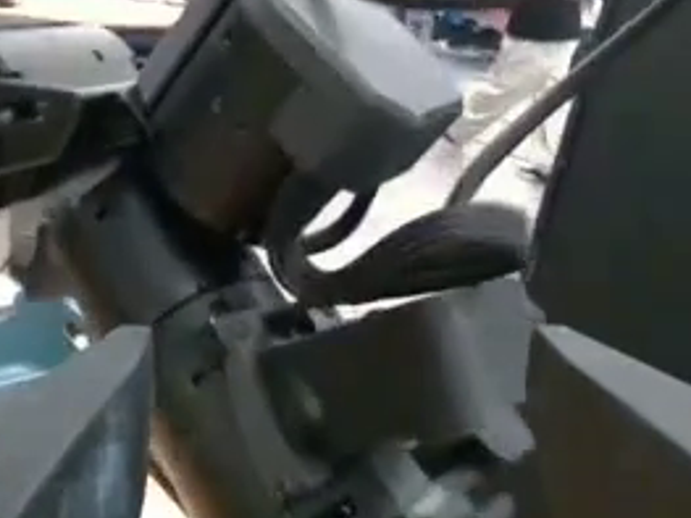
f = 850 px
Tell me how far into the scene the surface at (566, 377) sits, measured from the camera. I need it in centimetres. Roughly 9.5 cm from the viewpoint.
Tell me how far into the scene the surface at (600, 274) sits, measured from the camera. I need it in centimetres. Roughly 154.4 cm from the viewpoint.
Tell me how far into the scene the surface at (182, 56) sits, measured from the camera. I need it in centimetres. Roughly 23.4 cm from the viewpoint.
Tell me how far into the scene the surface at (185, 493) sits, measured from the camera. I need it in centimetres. Roughly 23.2 cm from the viewpoint.
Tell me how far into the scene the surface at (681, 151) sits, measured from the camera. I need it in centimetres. Roughly 139.7 cm from the viewpoint.
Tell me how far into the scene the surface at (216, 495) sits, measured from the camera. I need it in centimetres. Roughly 22.3 cm from the viewpoint.
